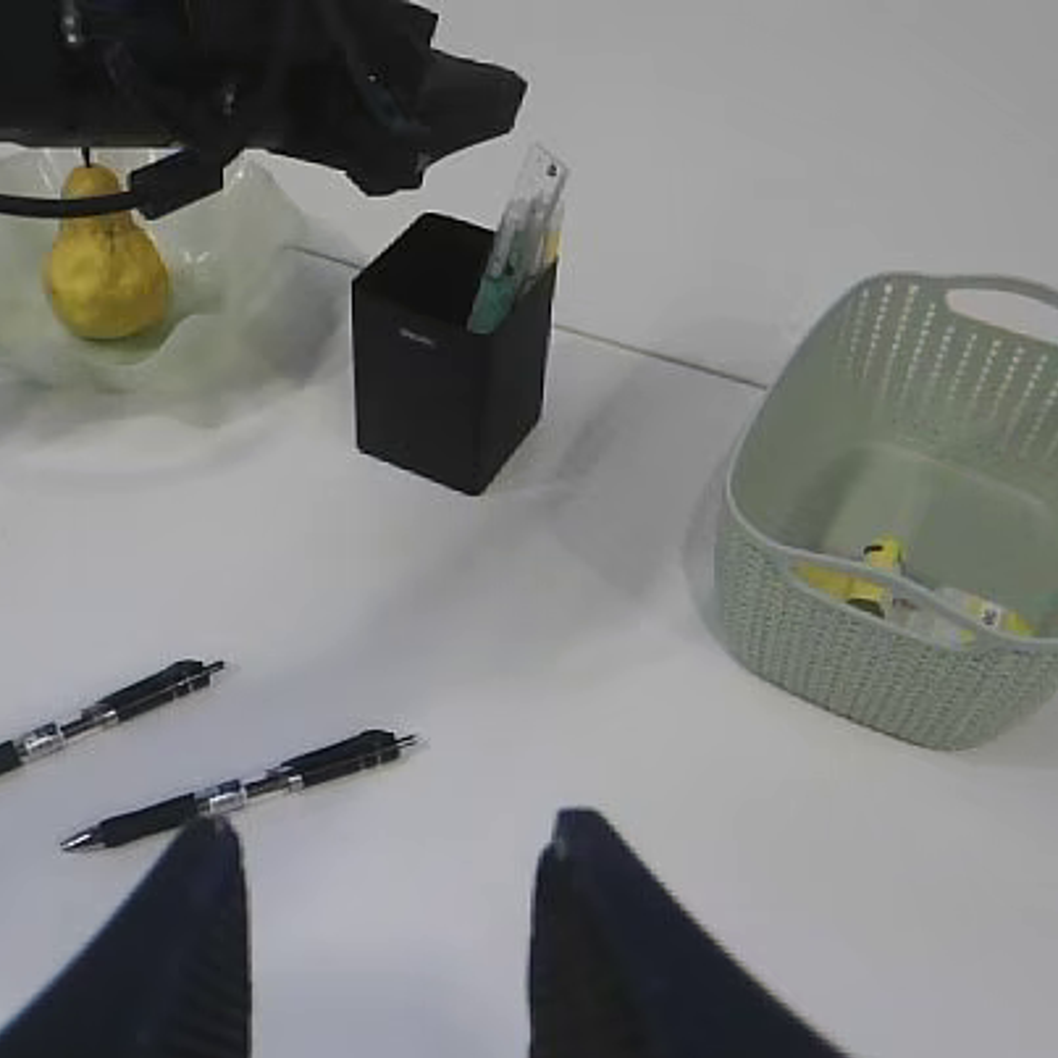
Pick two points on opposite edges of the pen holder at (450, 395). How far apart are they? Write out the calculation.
True size ≈ 12.6 cm
Edges: (432, 479), (461, 221)
Size in the image = sqrt((461 - 432)^2 + (479 - 221)^2) = 260 px
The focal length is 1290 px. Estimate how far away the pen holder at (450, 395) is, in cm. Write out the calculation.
Distance = focal length * true size / size in the image = 1290 * 12.6 / 260 = 62.5 cm
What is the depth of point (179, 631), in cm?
58.9
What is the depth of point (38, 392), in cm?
70.6
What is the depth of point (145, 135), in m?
0.41
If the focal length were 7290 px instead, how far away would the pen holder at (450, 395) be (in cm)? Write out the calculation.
Distance = focal length * true size / size in the image = 7290 * 12.6 / 260 = 353.3 cm
